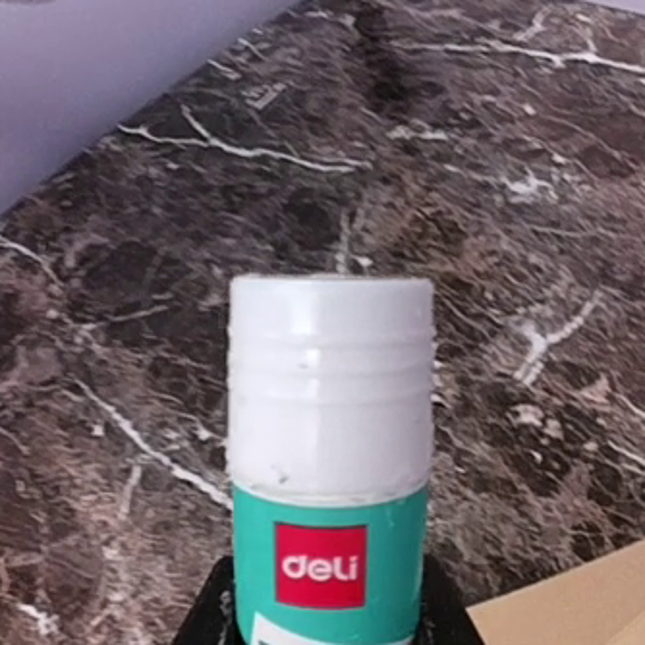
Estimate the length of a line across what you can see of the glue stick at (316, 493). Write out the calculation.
Real size ≈ 2.1 cm
Edges: (234, 492), (425, 495)
Size in the image = √((425 − 234)² + (495 − 492)²) = 191 px
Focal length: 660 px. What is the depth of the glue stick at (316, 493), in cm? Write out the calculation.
Distance = focal length × real size ÷ size in the image = 660 × 2.1 ÷ 191 = 7.3 cm
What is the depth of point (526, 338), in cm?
32.7
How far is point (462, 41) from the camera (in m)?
0.552
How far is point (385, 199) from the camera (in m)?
0.433
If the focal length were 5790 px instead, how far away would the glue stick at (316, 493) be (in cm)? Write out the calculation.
Distance = focal length × real size ÷ size in the image = 5790 × 2.1 ÷ 191 = 63.7 cm
